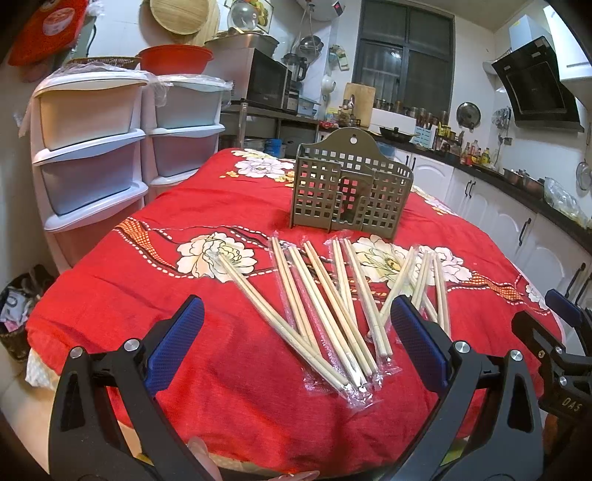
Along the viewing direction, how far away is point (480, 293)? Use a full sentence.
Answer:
The distance between the lens and point (480, 293) is 24 centimetres.
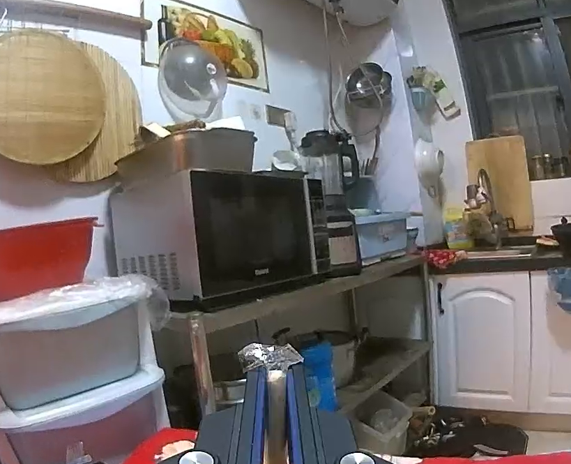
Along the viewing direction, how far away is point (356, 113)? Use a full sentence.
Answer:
The distance between the lens and point (356, 113) is 203 centimetres.
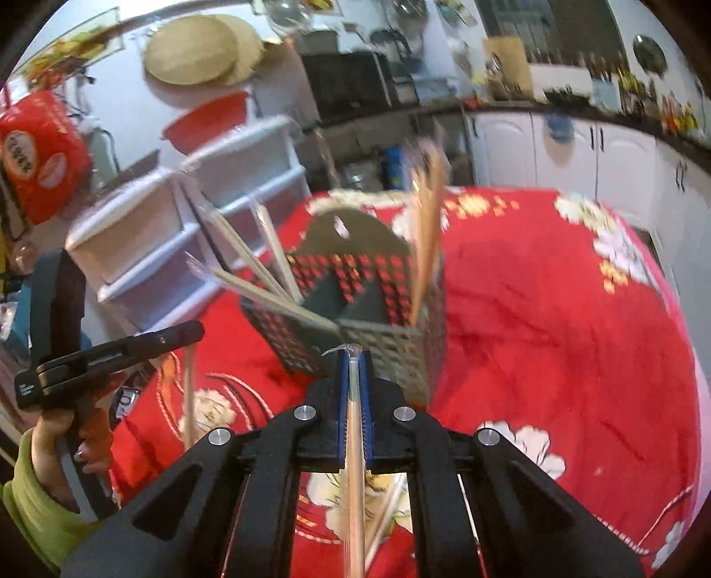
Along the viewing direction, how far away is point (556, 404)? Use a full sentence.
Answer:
The distance between the lens and point (556, 404) is 17 centimetres.
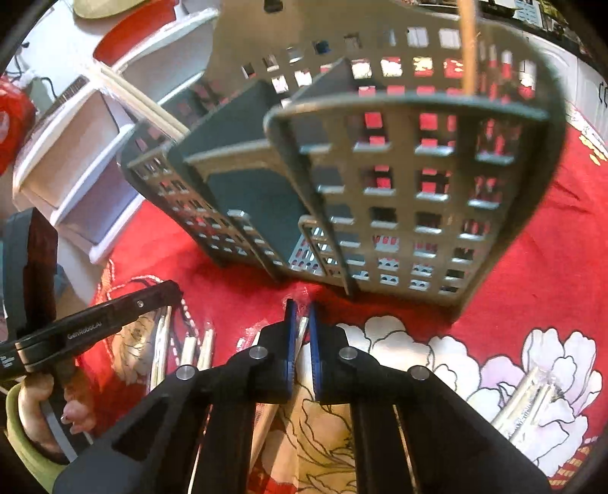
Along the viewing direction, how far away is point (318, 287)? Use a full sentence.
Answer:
The distance between the lens and point (318, 287) is 13 centimetres.
